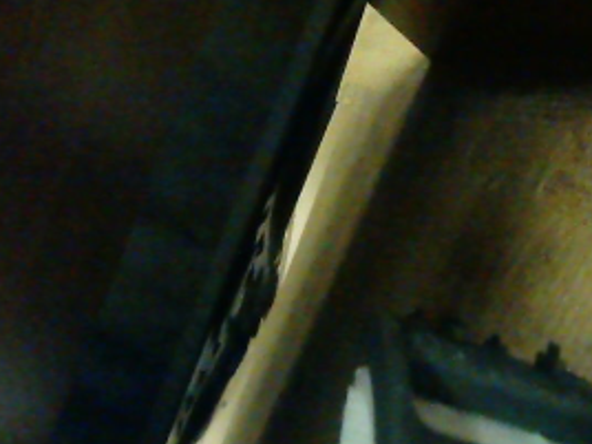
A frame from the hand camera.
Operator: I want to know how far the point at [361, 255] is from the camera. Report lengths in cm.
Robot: Looks like 26.1 centimeters.
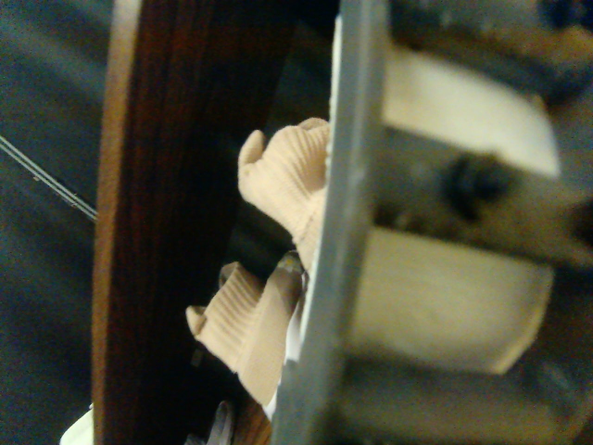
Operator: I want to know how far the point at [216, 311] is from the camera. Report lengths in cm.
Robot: Looks like 16.3 centimeters.
